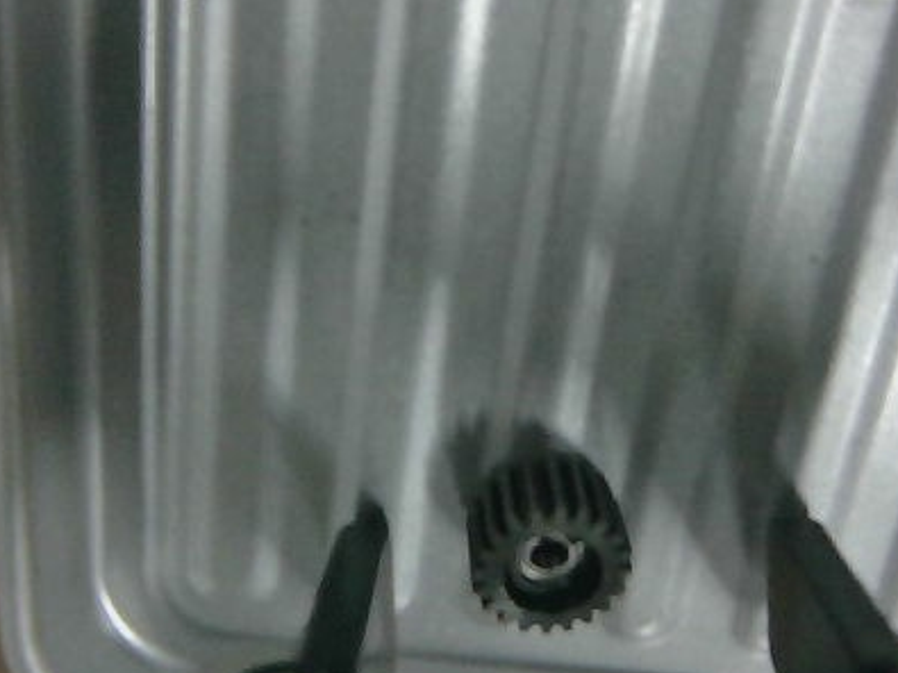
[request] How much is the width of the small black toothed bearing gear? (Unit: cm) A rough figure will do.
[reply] 2 cm
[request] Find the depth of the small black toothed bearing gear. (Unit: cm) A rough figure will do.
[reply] 14 cm
